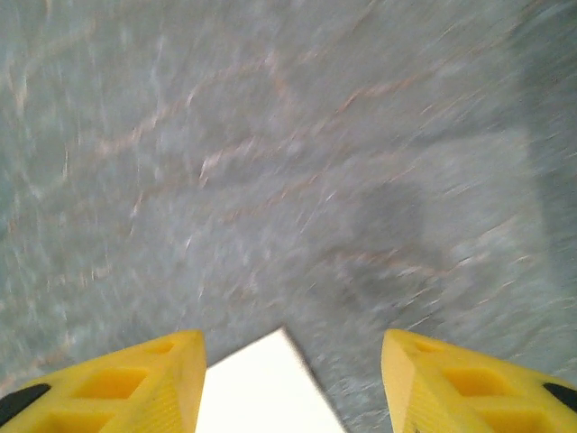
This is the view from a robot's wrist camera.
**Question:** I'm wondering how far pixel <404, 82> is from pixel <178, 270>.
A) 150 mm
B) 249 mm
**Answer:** A) 150 mm

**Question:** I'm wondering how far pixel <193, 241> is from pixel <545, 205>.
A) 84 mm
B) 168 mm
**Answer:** B) 168 mm

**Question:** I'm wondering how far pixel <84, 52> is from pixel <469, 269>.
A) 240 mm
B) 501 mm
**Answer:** A) 240 mm

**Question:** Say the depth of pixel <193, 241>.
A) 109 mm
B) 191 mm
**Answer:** B) 191 mm

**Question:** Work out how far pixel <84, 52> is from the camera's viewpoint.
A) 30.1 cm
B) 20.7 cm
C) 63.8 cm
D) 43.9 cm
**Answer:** B) 20.7 cm

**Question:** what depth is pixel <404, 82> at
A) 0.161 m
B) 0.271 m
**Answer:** A) 0.161 m

